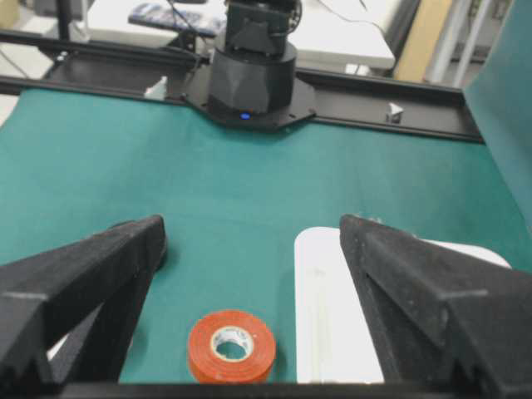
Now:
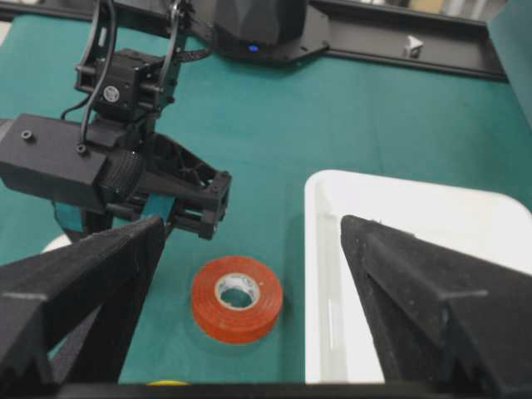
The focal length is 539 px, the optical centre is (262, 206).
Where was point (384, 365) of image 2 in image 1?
on the gripper
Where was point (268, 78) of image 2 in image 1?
[259, 144]
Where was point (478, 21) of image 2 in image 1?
[455, 88]
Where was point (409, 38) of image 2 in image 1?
[390, 105]
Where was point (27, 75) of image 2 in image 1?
[33, 144]
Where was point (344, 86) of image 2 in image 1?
[331, 150]
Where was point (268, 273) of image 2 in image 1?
[260, 326]
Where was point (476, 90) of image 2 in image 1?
[455, 151]
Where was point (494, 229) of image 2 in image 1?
hidden
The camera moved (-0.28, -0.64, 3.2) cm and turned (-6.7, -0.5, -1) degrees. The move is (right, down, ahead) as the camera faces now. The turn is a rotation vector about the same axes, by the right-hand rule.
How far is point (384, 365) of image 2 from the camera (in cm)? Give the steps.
Match in image 1: it moves with the camera, so can't triangulate
Depth by eye ≈ 12.0 cm
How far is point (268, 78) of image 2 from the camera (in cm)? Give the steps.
Match in image 1: (259, 144)
Lens distortion: small
With the camera's turn undone = (259, 144) rotated by (6.7, 0.5, 1) degrees = (265, 79)
Disparity in x = 265 - 268 = -3 px, too small to triangulate
Depth by eye ≈ 69.1 cm
